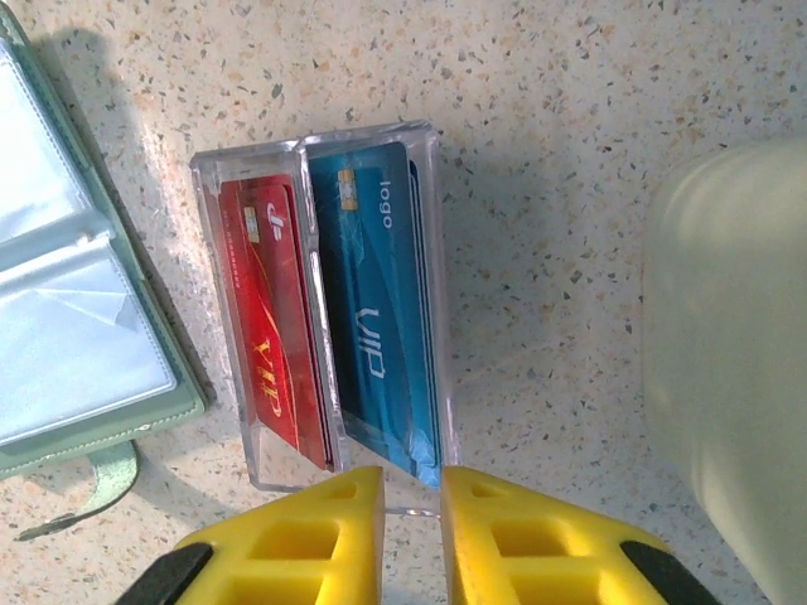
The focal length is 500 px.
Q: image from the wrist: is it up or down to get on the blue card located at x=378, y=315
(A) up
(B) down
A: A
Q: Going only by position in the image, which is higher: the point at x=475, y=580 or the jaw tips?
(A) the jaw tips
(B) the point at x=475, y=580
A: A
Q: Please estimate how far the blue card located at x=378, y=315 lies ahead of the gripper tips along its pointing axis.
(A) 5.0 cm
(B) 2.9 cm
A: A
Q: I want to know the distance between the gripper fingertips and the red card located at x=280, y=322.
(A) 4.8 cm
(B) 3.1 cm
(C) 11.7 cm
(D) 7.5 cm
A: D
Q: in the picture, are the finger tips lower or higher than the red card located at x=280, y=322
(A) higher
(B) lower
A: B
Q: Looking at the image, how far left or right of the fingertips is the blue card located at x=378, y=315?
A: Left 0.9 cm
